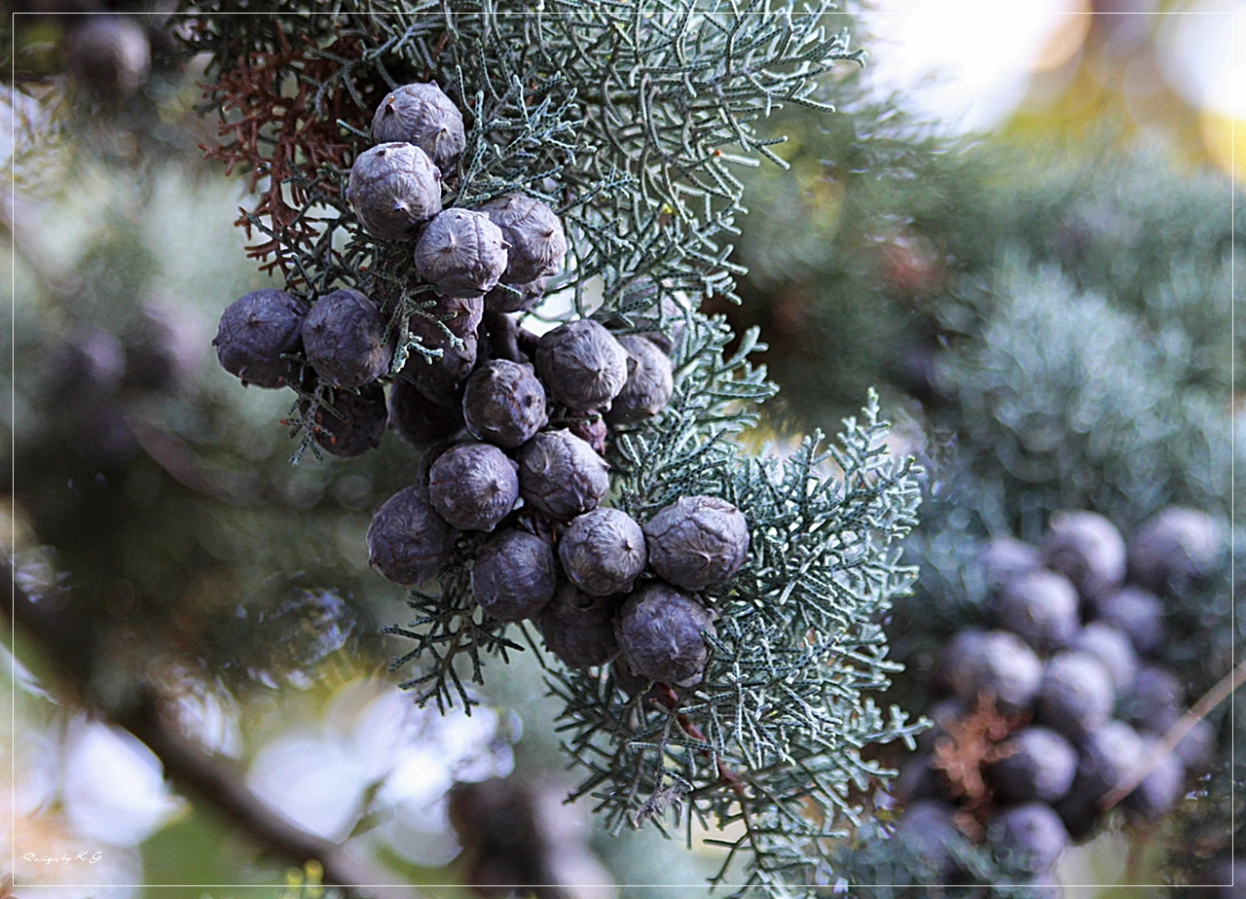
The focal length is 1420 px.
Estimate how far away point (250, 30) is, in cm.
36.5
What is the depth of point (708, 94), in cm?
33.5
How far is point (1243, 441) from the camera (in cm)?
49.6
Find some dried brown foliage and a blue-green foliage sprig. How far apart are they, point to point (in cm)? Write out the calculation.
Dried brown foliage: at (290, 133), depth ≈ 34.2 cm
Blue-green foliage sprig: at (764, 650), depth ≈ 32.7 cm
Gap in the image plane ≈ 16.6 cm
Depth gap = 34.2 − 32.7 = 1.5 cm
Total distance = √(gap in the image plane² + depth gap²) = √(16.6² + 1.5²) = 16.7 cm
